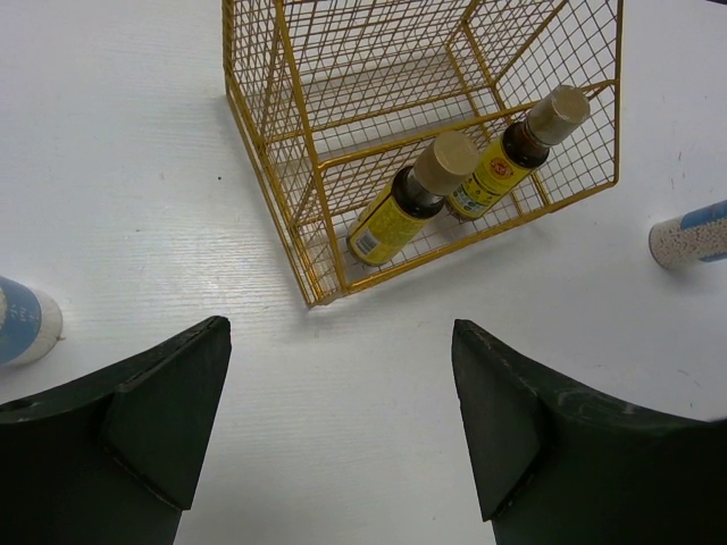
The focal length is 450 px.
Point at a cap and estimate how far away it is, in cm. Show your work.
Pixel: (448, 161)
Opposite edges: (422, 186), (470, 139)
Apparent span = √((470 − 422)² + (186 − 139)²) = 67 px
Real span ≈ 3.6 cm
Depth = focal length × real span ÷ apparent span = 450 × 3.6 ÷ 67 = 24.2 cm
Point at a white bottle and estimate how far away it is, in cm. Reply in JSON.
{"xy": [31, 318], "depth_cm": 29.1}
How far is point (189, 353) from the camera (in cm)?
11.4
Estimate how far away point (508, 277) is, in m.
0.46
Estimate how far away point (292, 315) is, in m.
0.39
